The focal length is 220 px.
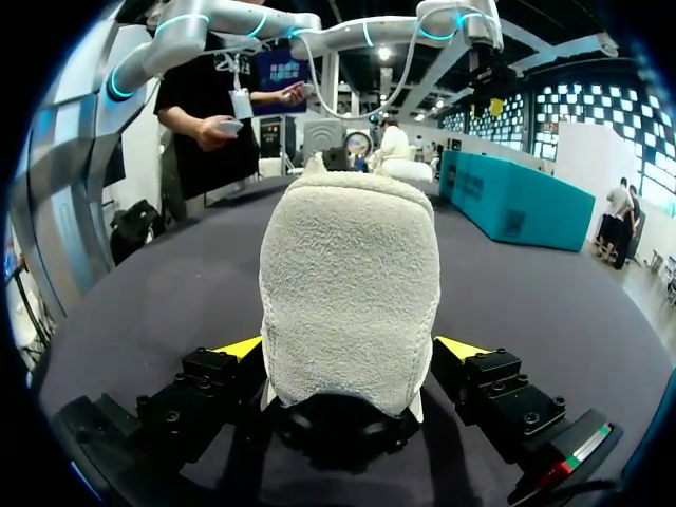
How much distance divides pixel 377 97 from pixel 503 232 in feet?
23.554

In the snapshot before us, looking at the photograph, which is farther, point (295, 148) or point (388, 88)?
point (388, 88)

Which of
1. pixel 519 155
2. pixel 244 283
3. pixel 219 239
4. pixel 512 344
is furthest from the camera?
pixel 519 155

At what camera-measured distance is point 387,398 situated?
55mm

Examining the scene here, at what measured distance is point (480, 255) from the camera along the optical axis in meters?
0.284

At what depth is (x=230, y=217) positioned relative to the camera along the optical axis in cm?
40.3

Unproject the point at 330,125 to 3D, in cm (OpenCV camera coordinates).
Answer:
(-31.6, -188.7, 270.6)

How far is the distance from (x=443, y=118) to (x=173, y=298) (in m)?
7.764

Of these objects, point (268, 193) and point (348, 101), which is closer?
point (268, 193)

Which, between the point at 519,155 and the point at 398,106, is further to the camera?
the point at 398,106

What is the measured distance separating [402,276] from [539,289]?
0.273m

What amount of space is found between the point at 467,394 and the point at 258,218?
0.416 m

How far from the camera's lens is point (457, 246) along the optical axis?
0.996 ft

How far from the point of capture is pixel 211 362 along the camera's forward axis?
64mm

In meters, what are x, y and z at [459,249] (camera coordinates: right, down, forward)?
(0.155, -0.014, 0.296)

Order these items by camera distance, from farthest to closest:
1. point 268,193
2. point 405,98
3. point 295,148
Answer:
point 405,98 → point 295,148 → point 268,193

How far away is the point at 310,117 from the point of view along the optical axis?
4.725 m

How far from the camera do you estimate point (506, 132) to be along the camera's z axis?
178.07 inches

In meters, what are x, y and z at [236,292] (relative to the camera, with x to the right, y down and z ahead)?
(-0.116, 0.032, 0.199)

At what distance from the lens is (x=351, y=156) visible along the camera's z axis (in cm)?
288.7

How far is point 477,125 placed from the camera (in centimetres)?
512.7

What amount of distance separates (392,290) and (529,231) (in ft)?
1.342

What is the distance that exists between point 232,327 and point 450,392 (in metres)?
0.163
